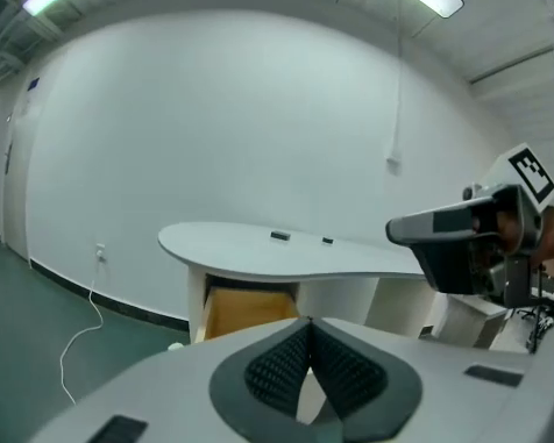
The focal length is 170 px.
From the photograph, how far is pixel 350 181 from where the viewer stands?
0.94 m

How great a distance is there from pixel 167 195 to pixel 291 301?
88.8cm

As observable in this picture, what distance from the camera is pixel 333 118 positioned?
90.1cm

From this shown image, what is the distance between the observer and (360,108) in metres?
0.90

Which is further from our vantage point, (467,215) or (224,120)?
(224,120)

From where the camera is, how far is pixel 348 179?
93.4cm

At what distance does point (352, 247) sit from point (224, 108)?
998mm

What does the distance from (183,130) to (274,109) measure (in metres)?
0.51

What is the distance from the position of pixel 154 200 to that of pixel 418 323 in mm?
1486

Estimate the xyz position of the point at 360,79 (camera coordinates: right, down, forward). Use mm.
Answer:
(491, -933, 874)

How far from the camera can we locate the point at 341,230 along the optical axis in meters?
0.96

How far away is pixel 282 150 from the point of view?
3.006 feet

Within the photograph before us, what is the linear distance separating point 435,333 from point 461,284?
1.82 metres

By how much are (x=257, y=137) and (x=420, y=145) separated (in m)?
1.09

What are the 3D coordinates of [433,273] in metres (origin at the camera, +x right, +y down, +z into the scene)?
(0.172, 0.058, 0.142)

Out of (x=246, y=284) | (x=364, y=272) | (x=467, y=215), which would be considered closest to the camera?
(x=467, y=215)

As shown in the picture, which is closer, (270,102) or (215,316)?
(215,316)

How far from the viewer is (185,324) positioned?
96.3cm

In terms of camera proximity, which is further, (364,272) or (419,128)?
(419,128)

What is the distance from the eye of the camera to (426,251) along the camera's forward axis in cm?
14.0

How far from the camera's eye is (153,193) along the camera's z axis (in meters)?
0.93

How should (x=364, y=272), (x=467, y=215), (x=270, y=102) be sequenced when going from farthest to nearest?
(x=270, y=102)
(x=364, y=272)
(x=467, y=215)

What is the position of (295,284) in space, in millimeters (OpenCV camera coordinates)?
(49, 183, 487)
